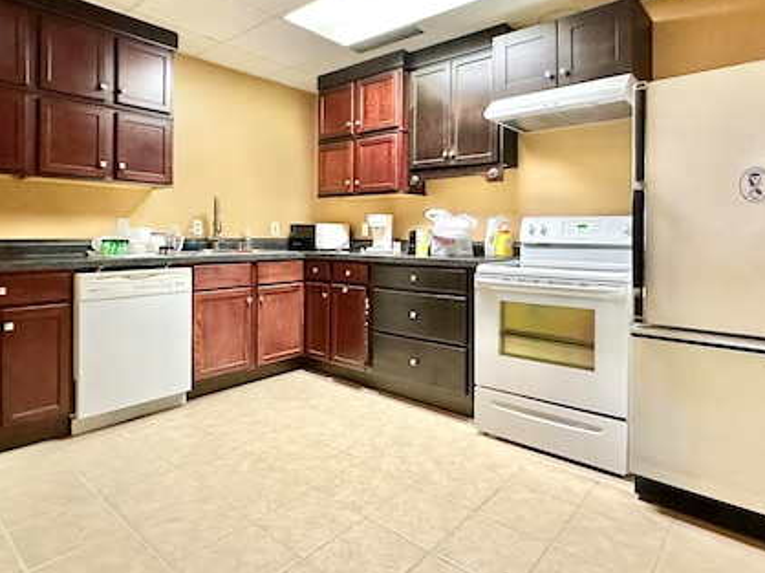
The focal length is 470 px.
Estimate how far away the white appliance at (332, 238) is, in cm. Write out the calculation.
Edges: (314, 237), (350, 237)
True size ≈ 30.9 cm
Apparent size = 350 − 314 = 36 px
Distance from the camera = focal length × true size / apparent size = 470 × 30.9 / 36 = 403.4 cm
